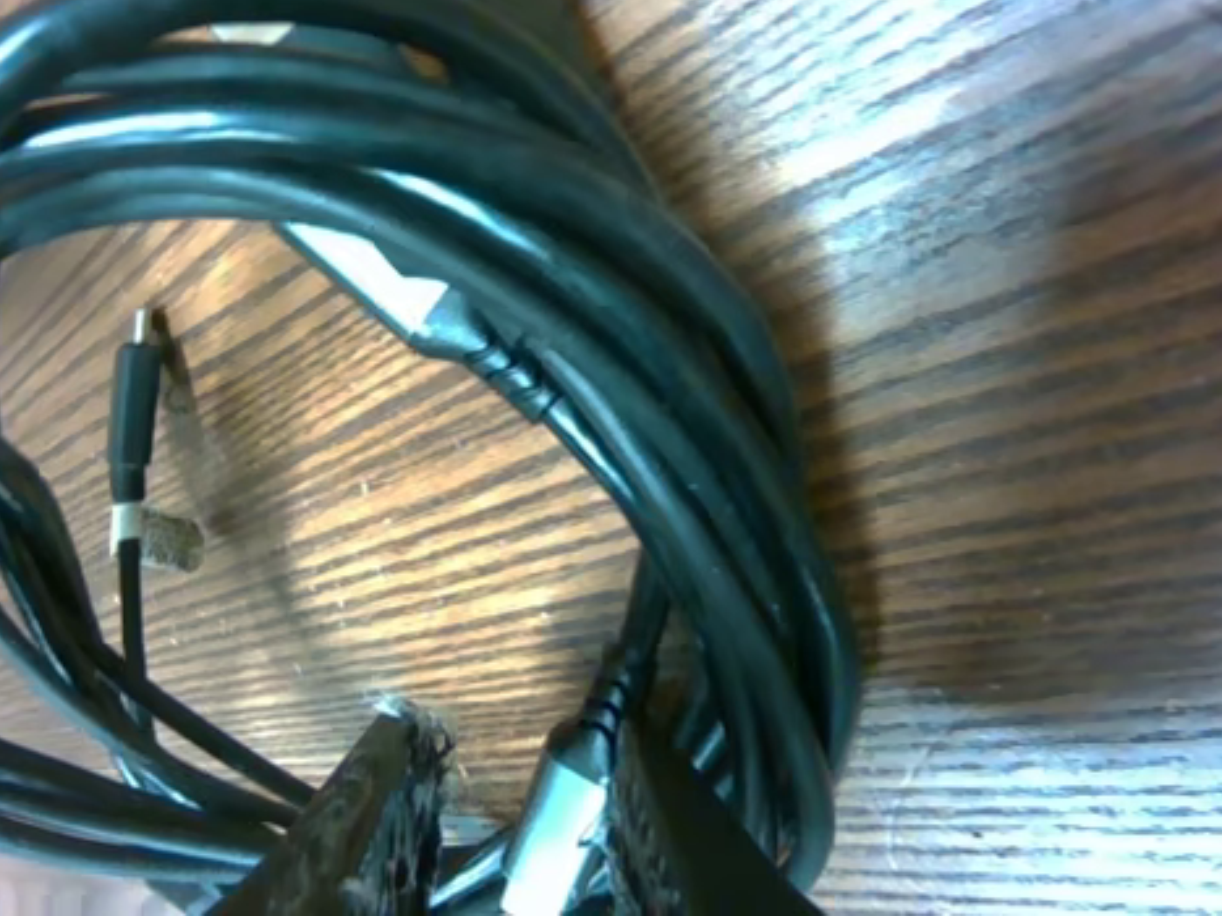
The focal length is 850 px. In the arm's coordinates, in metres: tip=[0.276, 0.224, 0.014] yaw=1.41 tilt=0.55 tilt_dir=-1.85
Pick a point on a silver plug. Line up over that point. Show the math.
Silver plug: at (556, 775)
Where the gripper would land: (565, 715)
Error right in the picture ≈ -0.001 m
Error up in the picture ≈ -0.008 m
Picture right, in the arm's axes = (cos(yaw), sin(yaw)) = (cos(1.41), sin(1.41)) = (0.160, 0.987)
Picture up, in the arm's axes = (-sin(yaw), cos(yaw)) = (-0.987, 0.160)
Move = error right × picture right + error up × picture up = -0.001 × (0.160, 0.987) + (-0.008) × (-0.987, 0.160) = (0.008, -0.002) m
New position = tip + move = (0.276, 0.224) + (0.008, -0.002) = (0.284, 0.222) m
Length of the move = √(0.008² + (-0.002)²) = 0.008 m
Lined up before moving (within 0.02 m)? 0.008 < 0.02, so yes
